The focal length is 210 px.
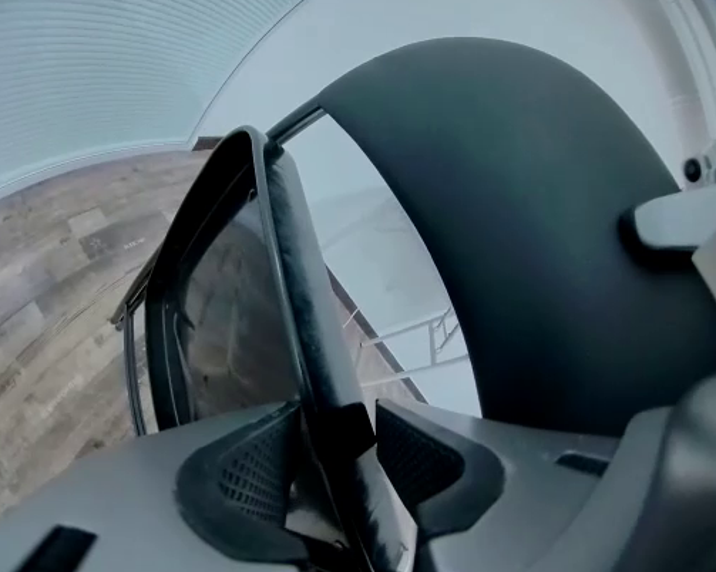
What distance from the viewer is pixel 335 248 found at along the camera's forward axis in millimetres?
1376

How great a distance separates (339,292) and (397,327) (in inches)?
19.60

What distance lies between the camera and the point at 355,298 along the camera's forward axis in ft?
5.02

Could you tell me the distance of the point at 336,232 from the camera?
132.1cm

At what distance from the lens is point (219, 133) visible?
998mm

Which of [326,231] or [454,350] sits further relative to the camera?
[326,231]

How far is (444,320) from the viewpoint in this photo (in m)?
1.19

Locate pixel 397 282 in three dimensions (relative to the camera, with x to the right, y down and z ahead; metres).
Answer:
(0.252, -0.023, 1.348)

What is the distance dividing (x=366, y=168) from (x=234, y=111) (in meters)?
0.84

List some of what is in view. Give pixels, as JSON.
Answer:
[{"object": "padded panel", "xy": [554, 235]}]

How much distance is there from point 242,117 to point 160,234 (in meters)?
0.89

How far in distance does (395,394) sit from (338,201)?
5.336 feet

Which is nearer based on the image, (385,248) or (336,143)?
(336,143)

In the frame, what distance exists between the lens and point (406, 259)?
4.081 feet

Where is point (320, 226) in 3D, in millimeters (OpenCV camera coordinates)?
(-233, -381, 1336)

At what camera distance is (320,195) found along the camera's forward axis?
1.22 m

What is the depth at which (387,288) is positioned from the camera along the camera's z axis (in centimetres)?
139.8
